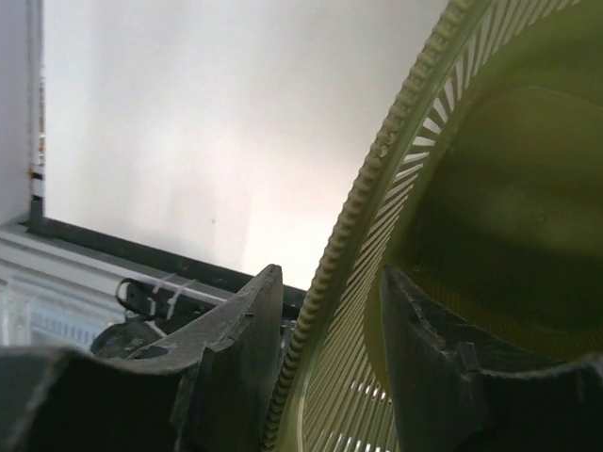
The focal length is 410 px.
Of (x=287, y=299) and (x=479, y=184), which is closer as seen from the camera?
(x=479, y=184)

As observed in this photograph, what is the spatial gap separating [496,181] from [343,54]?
0.638 feet

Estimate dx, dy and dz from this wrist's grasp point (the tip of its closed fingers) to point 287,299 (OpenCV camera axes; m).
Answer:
(-0.025, 0.064, 0.299)

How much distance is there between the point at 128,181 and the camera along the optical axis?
1.575 feet

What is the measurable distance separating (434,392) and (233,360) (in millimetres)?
34

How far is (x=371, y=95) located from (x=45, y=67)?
375 mm

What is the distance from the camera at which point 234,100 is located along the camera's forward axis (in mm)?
418

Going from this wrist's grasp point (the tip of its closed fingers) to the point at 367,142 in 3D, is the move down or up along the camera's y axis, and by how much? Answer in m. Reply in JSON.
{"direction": "up", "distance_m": 0.096}

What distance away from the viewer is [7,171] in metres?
0.56

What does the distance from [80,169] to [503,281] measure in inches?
18.53

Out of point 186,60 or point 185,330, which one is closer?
point 185,330

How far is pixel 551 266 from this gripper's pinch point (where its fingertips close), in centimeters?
19.3

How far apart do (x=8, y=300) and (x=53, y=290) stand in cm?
8.3

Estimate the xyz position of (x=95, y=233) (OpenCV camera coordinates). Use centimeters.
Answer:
(-25.0, 0.9, 51.6)

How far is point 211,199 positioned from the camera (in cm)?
45.1

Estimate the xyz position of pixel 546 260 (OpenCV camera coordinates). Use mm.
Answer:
(166, 23, 260)

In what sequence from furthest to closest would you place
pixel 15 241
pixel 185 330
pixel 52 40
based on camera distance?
1. pixel 15 241
2. pixel 52 40
3. pixel 185 330

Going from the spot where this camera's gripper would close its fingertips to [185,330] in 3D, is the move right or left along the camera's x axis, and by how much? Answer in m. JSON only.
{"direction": "left", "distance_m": 0.036}

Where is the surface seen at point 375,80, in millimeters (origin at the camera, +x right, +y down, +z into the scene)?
(68, -134, 369)

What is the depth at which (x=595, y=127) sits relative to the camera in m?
0.24

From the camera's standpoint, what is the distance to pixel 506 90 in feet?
0.80

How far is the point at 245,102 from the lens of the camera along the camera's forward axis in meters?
0.41

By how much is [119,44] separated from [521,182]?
0.42 meters

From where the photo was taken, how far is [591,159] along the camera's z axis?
0.24m

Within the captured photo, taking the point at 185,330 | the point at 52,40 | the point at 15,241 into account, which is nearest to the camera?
the point at 185,330

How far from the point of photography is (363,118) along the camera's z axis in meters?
0.38

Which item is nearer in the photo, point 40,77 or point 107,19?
point 107,19
